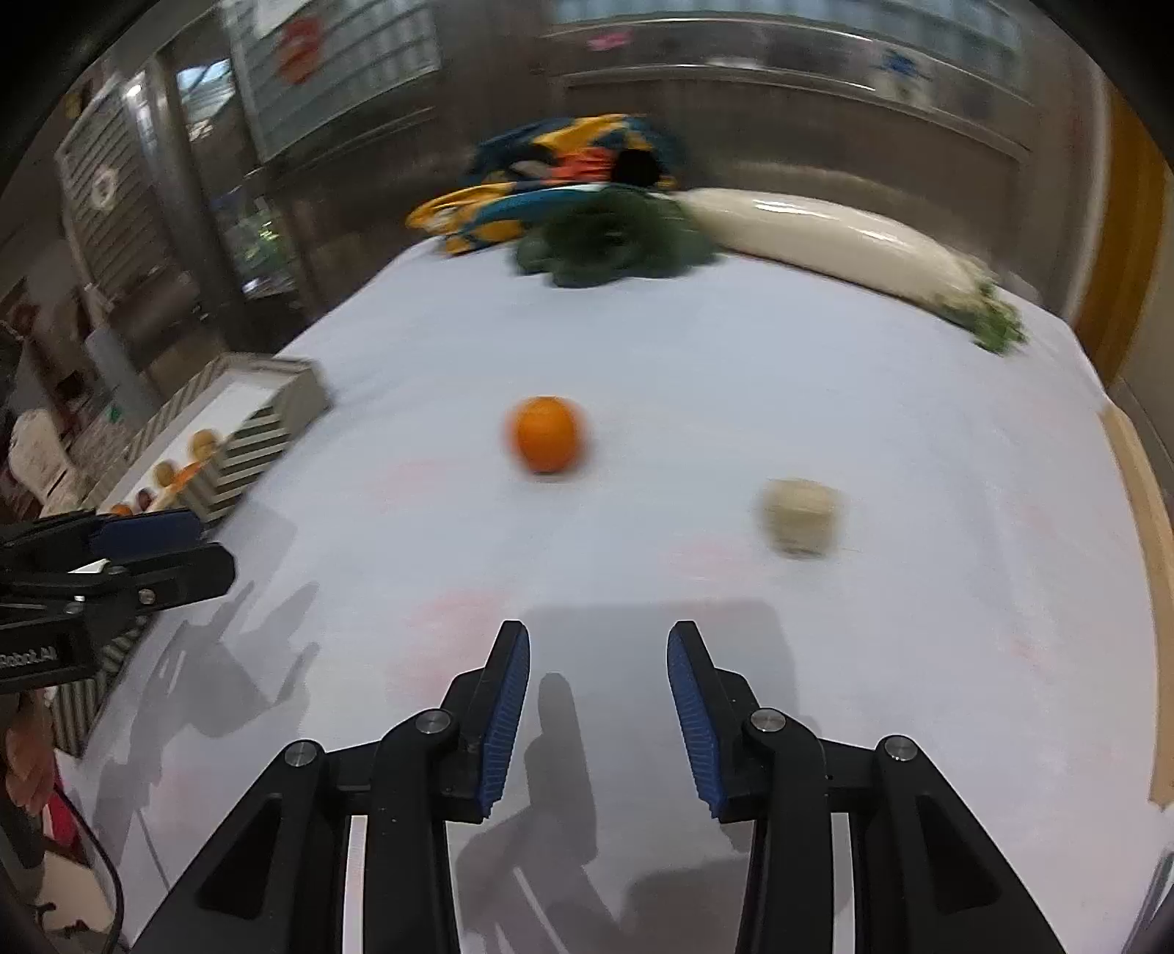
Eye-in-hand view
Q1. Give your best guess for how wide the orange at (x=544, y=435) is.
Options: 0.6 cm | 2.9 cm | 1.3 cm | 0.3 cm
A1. 2.9 cm

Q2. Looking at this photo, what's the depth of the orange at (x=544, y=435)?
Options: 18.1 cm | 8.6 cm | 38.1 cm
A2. 18.1 cm

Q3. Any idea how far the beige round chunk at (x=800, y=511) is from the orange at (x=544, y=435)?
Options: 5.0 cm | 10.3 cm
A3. 10.3 cm

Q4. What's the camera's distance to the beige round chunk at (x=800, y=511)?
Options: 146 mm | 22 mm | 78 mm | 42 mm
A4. 146 mm

